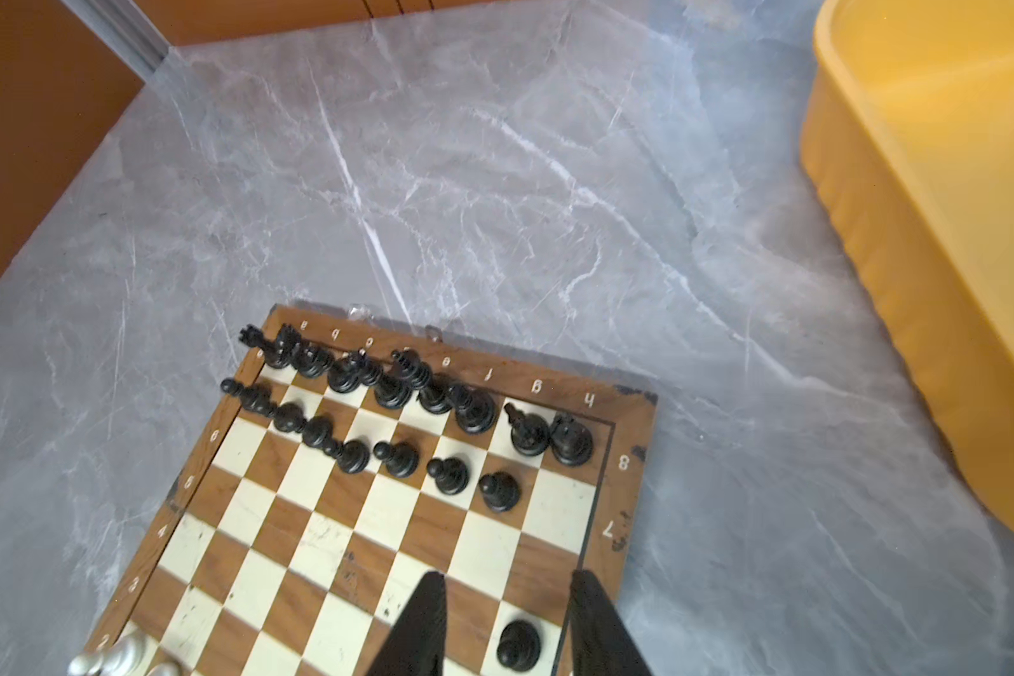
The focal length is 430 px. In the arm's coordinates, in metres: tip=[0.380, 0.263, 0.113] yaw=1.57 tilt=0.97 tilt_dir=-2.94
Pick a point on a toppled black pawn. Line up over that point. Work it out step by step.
Toppled black pawn: pixel (518, 650)
Where the gripper would land: (563, 589)
Offset right in the image ≈ -0.017 m
Offset up in the image ≈ -0.019 m
Image right, in the arm's axes = (cos(yaw), sin(yaw)) = (cos(1.57), sin(1.57)) = (0.001, 1.000)
Image up, in the arm's axes = (-sin(yaw), cos(yaw)) = (-1.000, 0.001)
Move = offset right × image right + offset up × image up = -0.017 × (0.001, 1.000) + (-0.019) × (-1.000, 0.001) = (0.019, -0.017) m
Target = tip + move = (0.380, 0.263) + (0.019, -0.017) = (0.399, 0.246) m
Length of the move = √(0.019² + (-0.017)²) = 0.025 m
Lined up to begin with (within 0.02 m)? 0.025 ≥ 0.02, so no
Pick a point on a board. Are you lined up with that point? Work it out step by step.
Board: pixel (281, 560)
Where the gripper would land: (563, 589)
Offset right in the image ≈ -0.134 m
Offset up in the image ≈ 0.012 m
Image right, in the arm's axes = (cos(yaw), sin(yaw)) = (cos(1.57), sin(1.57)) = (0.001, 1.000)
Image up, in the arm's axes = (-sin(yaw), cos(yaw)) = (-1.000, 0.001)
Move = offset right × image right + offset up × image up = -0.134 × (0.001, 1.000) + 0.012 × (-1.000, 0.001) = (-0.012, -0.134) m
Target = tip + move = (0.380, 0.263) + (-0.012, -0.134) = (0.368, 0.129) m
Length of the move = √((-0.012)² + (-0.134)²) = 0.135 m
Lined up (within 0.02 m)? 0.135 ≥ 0.02, so no
